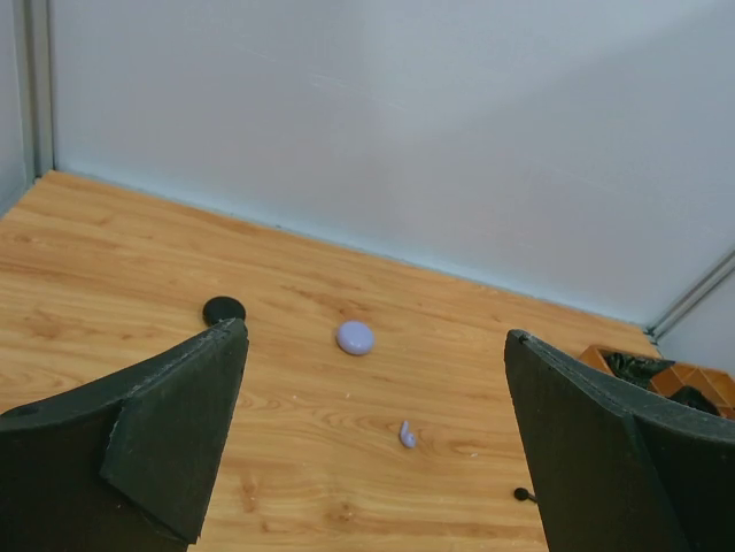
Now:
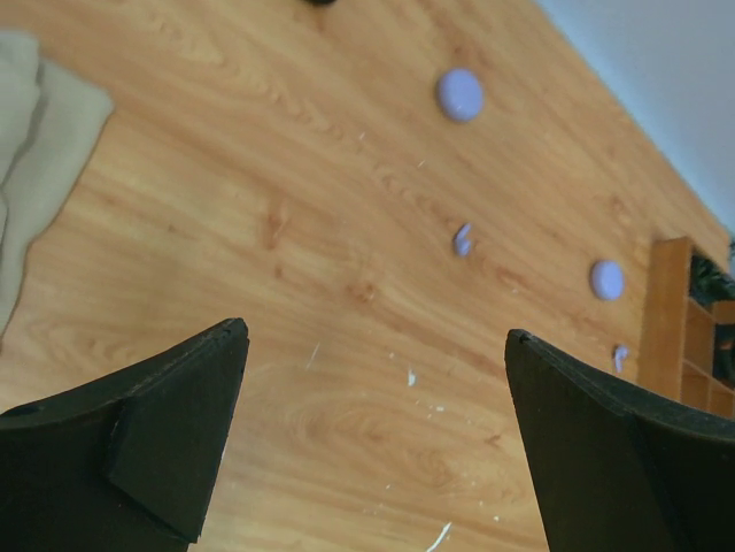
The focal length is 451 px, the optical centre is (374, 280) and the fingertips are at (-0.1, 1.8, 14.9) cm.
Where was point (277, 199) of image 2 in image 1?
[245, 470]
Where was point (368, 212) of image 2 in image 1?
[320, 448]
